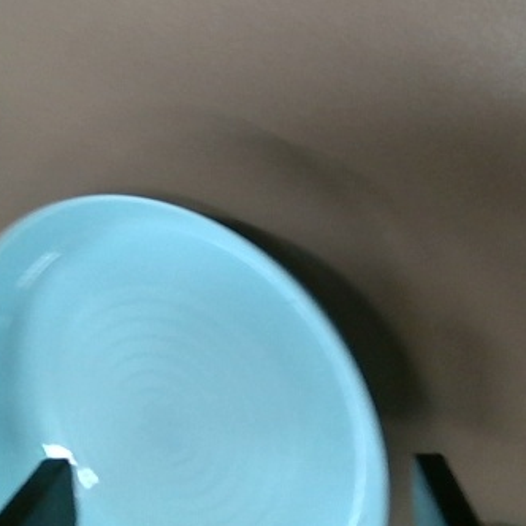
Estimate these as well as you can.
Input: Along the approach axis, how far is the plate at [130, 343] ahead of the jaws?
Options: 2.9 in | 1.6 in | 0.5 in | 0.8 in
Output: 2.9 in
Input: Is the plate leftwards compared to the claw?
Options: No | Yes
Output: Yes
Input: Up or down, and how much, to bring the fingers in line with the plate in the wrist camera picture, in inches?
Output: Up: 0.6 in
